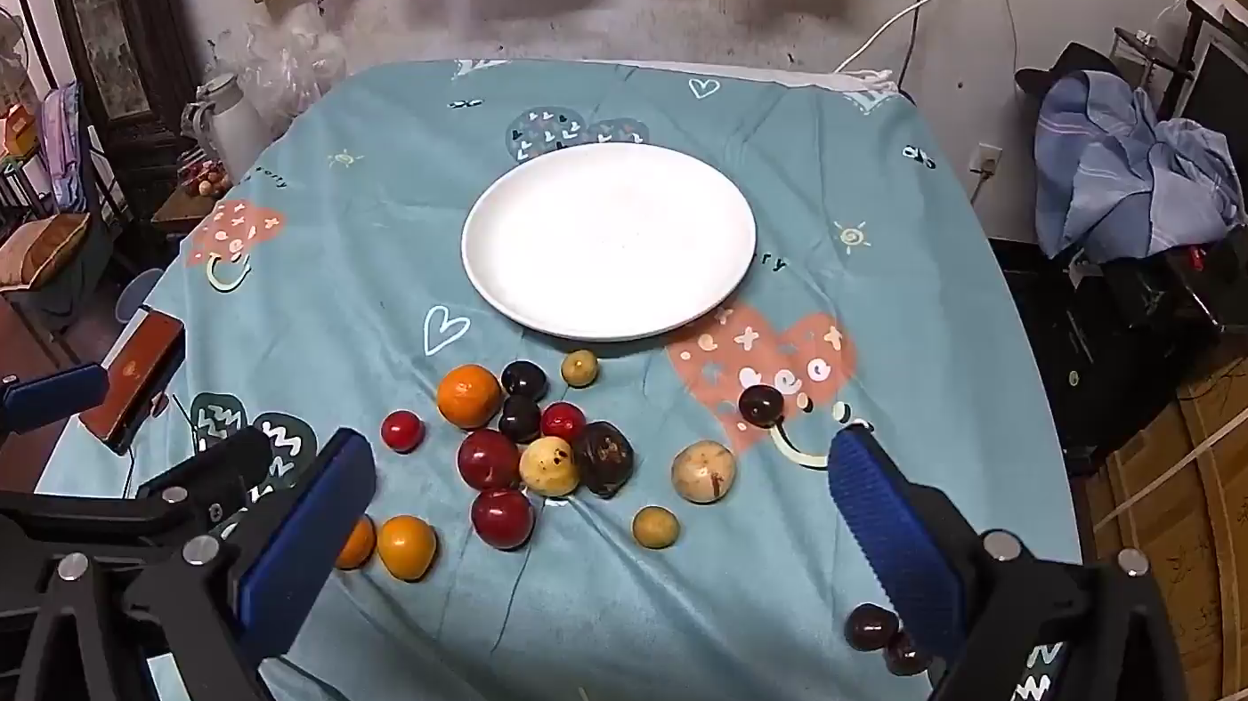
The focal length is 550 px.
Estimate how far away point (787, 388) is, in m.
0.380
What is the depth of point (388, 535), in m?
0.294
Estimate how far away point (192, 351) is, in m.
0.411
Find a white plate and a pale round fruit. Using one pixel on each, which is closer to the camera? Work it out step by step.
White plate: at (593, 243), depth: about 50.4 cm
Pale round fruit: at (701, 471), depth: about 32.1 cm
Depths: 32.1 < 50.4
Closer to the camera: pale round fruit
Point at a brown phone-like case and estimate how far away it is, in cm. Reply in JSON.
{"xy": [153, 351], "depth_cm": 40.5}
